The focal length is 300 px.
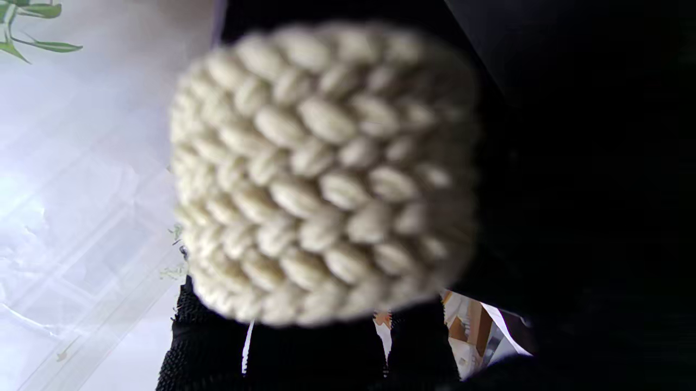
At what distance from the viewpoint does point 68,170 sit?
1.056 ft

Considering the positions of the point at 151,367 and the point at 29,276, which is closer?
the point at 29,276

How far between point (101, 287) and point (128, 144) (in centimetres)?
17.2

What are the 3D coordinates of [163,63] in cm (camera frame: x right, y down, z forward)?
(-23.0, -17.6, 38.2)

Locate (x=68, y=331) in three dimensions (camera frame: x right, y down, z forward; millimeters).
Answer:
(-305, 148, 326)

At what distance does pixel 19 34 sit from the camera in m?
0.301

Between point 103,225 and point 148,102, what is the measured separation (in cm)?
15.7

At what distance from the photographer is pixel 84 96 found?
33.1 centimetres

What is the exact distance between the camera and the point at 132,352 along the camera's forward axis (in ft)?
1.203

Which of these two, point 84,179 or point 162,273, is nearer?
point 84,179

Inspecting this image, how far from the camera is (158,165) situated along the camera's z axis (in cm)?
37.6

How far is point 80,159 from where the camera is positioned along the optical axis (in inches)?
12.92

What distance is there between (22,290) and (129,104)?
0.754 feet

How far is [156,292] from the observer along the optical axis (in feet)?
1.246

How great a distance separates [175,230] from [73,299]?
0.411 feet

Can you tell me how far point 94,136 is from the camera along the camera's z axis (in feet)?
1.101

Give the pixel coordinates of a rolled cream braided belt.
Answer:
[326,173]
